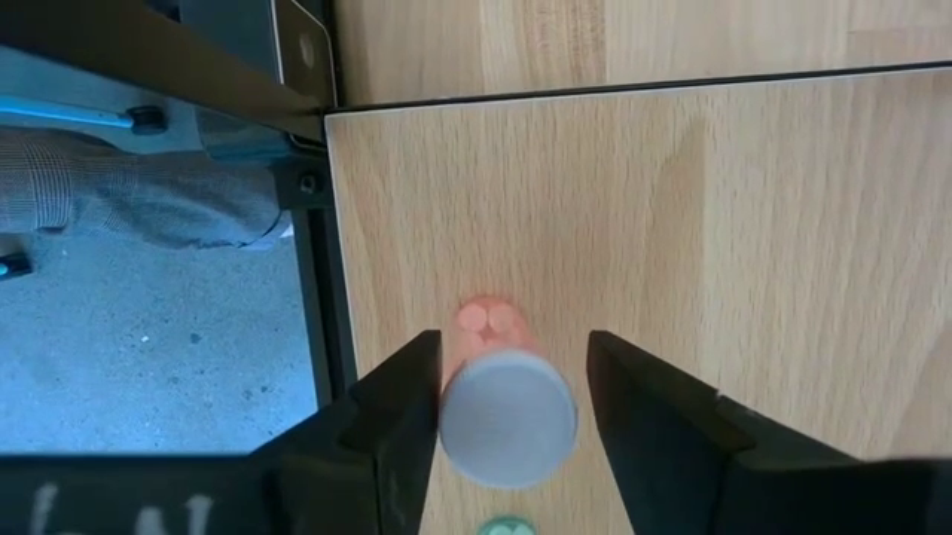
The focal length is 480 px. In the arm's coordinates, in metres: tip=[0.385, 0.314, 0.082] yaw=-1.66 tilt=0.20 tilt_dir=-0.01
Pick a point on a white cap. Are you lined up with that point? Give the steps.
White cap: pixel (512, 390)
Spot straight below the gripper: (522, 348)
Gap right in the picture ≈ -0.004 m
Gap up in the picture ≈ 0.000 m
Picture right, in the arm's axes = (cos(yaw), sin(yaw)) = (cos(-1.66), sin(-1.66)) = (-0.089, -0.996)
Picture up, in the arm's axes = (-sin(yaw), cos(yaw)) = (0.996, -0.089)
Move = gap right × picture right + gap up × picture up = -0.004 × (-0.089, -0.996) + 0.000 × (0.996, -0.089) = (0.000, 0.004) m
Target = tip + move = (0.385, 0.314) + (0.000, 0.004) = (0.385, 0.318) m
Length of the move = √(0.000² + 0.004²) = 0.004 m
Lined up (within 0.02 m)? 0.004 < 0.02, so yes
